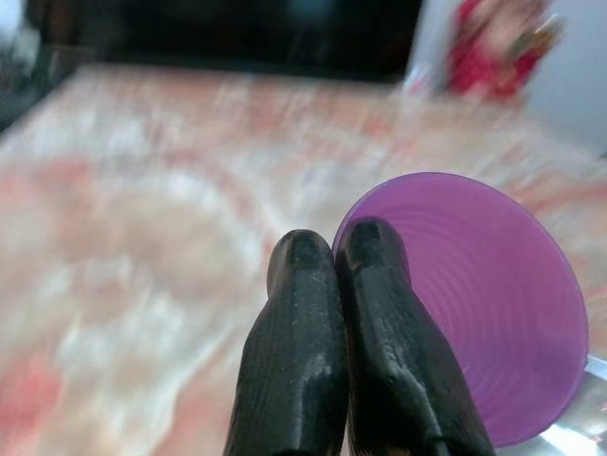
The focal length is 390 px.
### What's farther from the viewpoint: the spot at (484, 299) or the spot at (186, 329)?
spot at (186, 329)

### What's the distance from my viewpoint to the spot at (180, 169), in inches? Just the number.
18.4

### Depth of the spot at (261, 195) from the viewer, in inches? Just the number.
17.1

### Along the viewing direction, how far away is the spot at (482, 24), in inches? Just the number.
42.6

### What's the distance from my viewpoint to the spot at (65, 55), in inches? Just the number.
41.3

### how far the spot at (186, 329) from the spot at (180, 169)
Measure in inches. Just the number.
9.8

